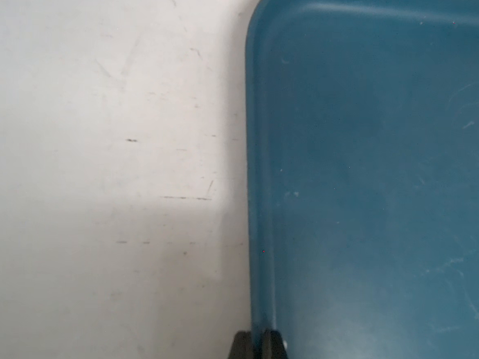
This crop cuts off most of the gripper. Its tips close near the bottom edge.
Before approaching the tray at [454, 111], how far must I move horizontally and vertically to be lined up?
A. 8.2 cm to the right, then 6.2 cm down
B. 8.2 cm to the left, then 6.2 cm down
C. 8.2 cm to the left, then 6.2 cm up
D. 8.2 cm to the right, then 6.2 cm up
D. 8.2 cm to the right, then 6.2 cm up
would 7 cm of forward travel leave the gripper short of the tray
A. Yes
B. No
B. No
